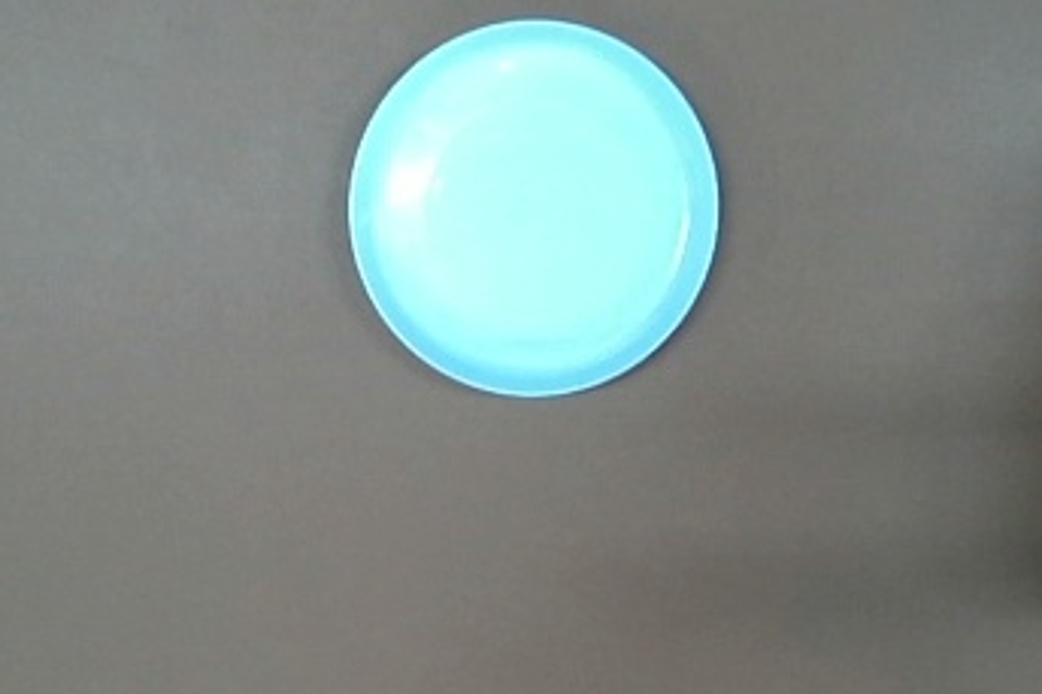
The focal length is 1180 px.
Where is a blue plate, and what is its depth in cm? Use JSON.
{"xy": [537, 168], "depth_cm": 59.3}
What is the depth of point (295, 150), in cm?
60.1
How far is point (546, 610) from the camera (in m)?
0.640
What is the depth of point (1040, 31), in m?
0.584
